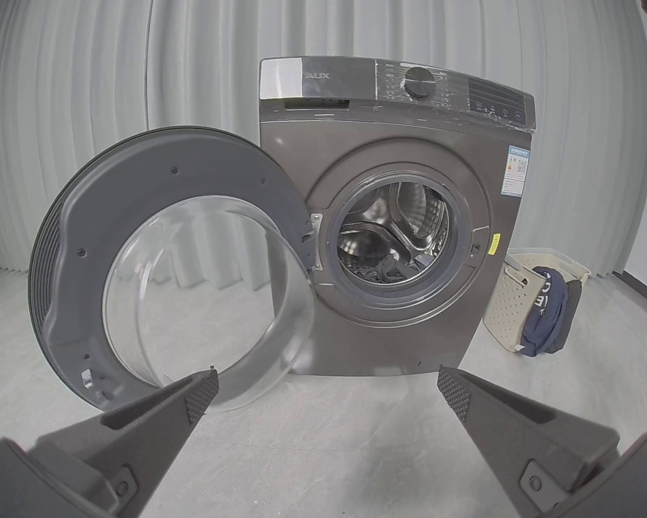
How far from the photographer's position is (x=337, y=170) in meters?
0.44

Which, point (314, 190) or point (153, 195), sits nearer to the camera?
point (153, 195)

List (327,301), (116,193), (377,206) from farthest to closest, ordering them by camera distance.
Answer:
(377,206), (327,301), (116,193)

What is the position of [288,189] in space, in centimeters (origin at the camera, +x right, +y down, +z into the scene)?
(-5.6, -11.1, 36.3)

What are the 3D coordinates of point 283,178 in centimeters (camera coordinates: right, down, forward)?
(-6.3, -12.4, 34.7)

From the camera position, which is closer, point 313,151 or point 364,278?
point 313,151

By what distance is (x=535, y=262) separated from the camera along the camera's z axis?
32.94 inches

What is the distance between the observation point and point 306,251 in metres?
0.45

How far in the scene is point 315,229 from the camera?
489 millimetres

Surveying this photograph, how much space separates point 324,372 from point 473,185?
25.67 inches

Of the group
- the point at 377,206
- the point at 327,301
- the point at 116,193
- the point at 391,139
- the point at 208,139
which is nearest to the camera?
the point at 116,193

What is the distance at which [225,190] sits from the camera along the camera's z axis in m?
0.28

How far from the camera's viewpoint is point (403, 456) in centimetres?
47.3

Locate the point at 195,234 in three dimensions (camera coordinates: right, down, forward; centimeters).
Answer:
(-15.7, -3.0, 26.6)

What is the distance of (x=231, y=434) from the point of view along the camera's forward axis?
1.693ft

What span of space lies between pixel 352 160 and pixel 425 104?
6.88 inches

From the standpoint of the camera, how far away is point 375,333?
0.61m

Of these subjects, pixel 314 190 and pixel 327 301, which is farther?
pixel 327 301

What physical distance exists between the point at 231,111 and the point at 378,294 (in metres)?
0.87

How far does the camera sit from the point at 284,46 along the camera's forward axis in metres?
0.67

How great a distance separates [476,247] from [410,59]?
81.2 cm

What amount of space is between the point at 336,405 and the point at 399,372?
8.73 inches

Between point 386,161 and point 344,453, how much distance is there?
0.69m
